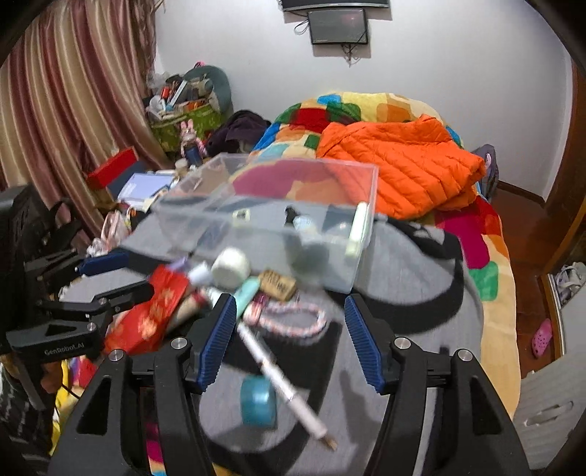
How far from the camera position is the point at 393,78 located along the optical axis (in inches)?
45.43

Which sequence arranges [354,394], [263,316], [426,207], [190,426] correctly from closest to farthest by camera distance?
[190,426]
[354,394]
[263,316]
[426,207]

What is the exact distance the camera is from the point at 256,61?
1.343m

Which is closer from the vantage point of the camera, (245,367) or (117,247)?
(245,367)

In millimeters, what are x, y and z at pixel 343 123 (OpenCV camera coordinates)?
(209, -447, 748)

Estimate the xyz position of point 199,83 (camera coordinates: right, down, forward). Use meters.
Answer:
(-0.730, -1.324, 1.426)

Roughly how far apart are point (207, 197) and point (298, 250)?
0.212 meters

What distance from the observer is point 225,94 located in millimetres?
1518

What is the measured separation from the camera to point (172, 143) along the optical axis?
1645mm

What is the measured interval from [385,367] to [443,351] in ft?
0.519

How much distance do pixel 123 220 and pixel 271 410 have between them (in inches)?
35.69

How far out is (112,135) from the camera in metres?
1.239

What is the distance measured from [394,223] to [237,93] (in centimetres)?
188.8

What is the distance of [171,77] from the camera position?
56.99 inches

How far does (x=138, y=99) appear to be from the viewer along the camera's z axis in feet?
4.444

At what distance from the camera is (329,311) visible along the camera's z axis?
0.210m

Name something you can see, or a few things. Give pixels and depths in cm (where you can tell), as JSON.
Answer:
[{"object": "white pen", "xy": [278, 374], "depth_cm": 15.7}, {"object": "teal roll", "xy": [256, 401], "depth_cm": 11.8}, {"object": "clear plastic bin", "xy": [363, 183]}, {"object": "orange jacket", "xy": [396, 161], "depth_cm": 46.6}, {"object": "white jar", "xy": [231, 269], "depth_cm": 21.8}]

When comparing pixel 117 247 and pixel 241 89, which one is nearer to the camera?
pixel 117 247
